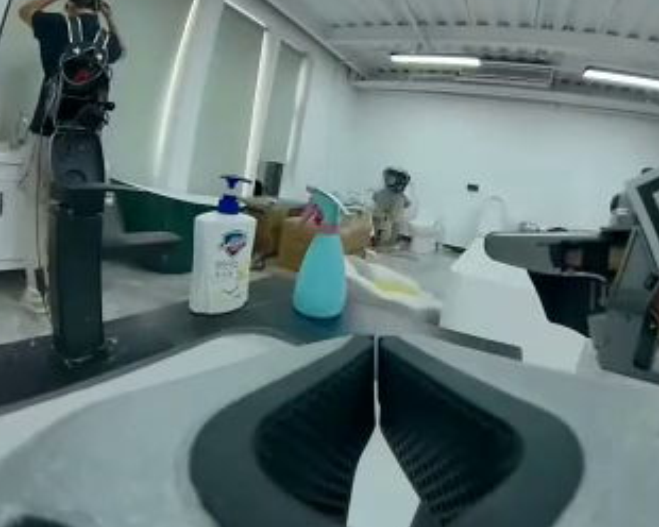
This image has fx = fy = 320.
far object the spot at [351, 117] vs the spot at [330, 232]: the spot at [351, 117]
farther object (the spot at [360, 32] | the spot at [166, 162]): the spot at [360, 32]
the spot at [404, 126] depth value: 4.55 m
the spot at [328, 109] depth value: 4.51 m
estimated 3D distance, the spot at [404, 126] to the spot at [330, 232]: 4.69 m
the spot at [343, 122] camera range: 4.90 m
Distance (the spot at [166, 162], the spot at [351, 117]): 3.22 m
